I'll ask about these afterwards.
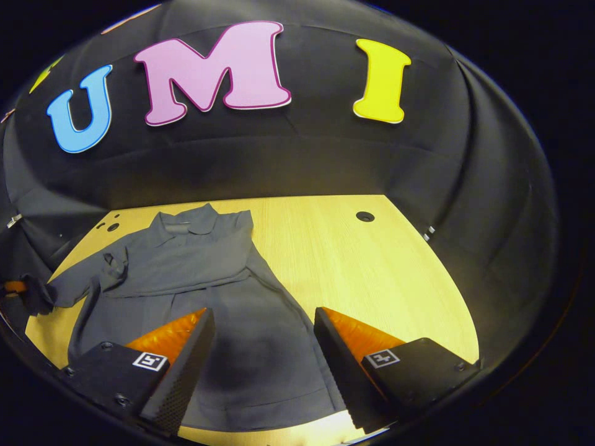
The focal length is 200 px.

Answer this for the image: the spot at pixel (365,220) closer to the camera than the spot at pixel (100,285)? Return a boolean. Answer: False
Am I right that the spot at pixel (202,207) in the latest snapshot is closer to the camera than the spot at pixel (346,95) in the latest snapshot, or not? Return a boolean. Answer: False
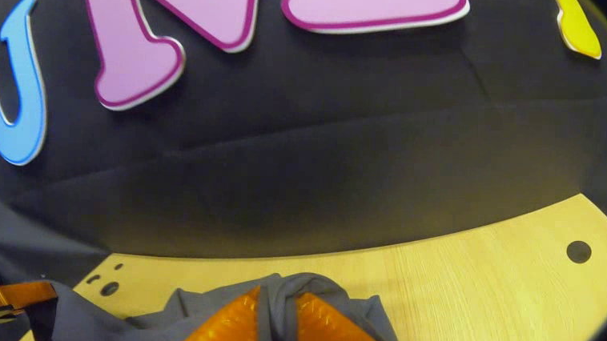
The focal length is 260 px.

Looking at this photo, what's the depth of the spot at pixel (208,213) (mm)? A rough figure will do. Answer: Approximately 327 millimetres
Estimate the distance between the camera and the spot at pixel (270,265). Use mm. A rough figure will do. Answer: Approximately 387 millimetres
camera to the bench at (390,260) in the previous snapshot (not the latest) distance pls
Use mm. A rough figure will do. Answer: Approximately 428 millimetres
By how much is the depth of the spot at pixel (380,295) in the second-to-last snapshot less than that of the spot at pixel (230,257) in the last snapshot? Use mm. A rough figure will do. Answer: 66 millimetres
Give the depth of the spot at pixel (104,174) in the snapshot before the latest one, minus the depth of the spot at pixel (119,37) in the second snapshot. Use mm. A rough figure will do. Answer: 259 millimetres
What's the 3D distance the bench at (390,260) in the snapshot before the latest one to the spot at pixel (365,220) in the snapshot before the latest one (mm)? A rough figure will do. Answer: Approximately 174 millimetres
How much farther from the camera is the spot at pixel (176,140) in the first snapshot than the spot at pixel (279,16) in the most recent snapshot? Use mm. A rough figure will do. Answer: 240 millimetres
